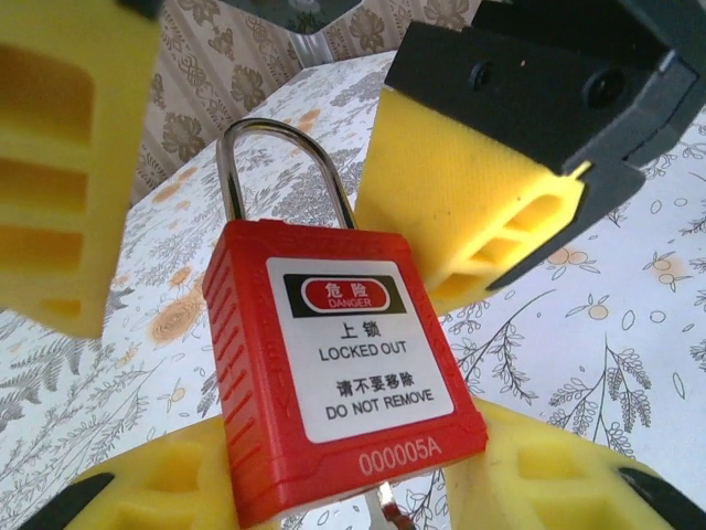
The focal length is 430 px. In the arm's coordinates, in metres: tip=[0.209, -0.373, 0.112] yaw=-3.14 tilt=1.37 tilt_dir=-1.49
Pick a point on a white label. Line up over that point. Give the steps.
White label: pixel (366, 374)
Going straight down, the gripper lands at: (365, 423)
Offset right in the picture ≈ 0.011 m
Offset up in the picture ≈ -0.009 m (measured parallel to the ground, though from here the point appears above the landing spot)
Picture right, in the arm's axes = (cos(yaw), sin(yaw)) = (cos(-3.14), sin(-3.14)) = (-1.000, -0.002)
Picture up, in the arm's axes = (-sin(yaw), cos(yaw)) = (0.002, -1.000)
Move = offset right × picture right + offset up × picture up = 0.011 × (-1.000, -0.002) + (-0.009) × (0.002, -1.000) = (-0.011, 0.009) m
Target = tip + move = (0.209, -0.373) + (-0.011, 0.009) = (0.198, -0.364) m
Distance to move = √((-0.011)² + 0.009²) = 0.014 m
Lined up before the move (within 0.02 m)? 0.014 < 0.02, so yes
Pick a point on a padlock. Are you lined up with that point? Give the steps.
Padlock: pixel (346, 398)
Going straight down, the gripper lands at: (365, 423)
Offset right in the picture ≈ 0.008 m (measured parallel to the ground, though from here the point appears left of the landing spot)
Offset up in the picture ≈ -0.014 m (measured parallel to the ground, though from here the point appears above the landing spot)
Picture right, in the arm's axes = (cos(yaw), sin(yaw)) = (cos(-3.14), sin(-3.14)) = (-1.000, -0.002)
Picture up, in the arm's axes = (-sin(yaw), cos(yaw)) = (0.002, -1.000)
Move = offset right × picture right + offset up × picture up = 0.008 × (-1.000, -0.002) + (-0.014) × (0.002, -1.000) = (-0.008, 0.014) m
Target = tip + move = (0.209, -0.373) + (-0.008, 0.014) = (0.201, -0.359) m
Distance to move = √((-0.008)² + 0.014²) = 0.016 m
Lined up (within 0.02 m)? 0.016 < 0.02, so yes
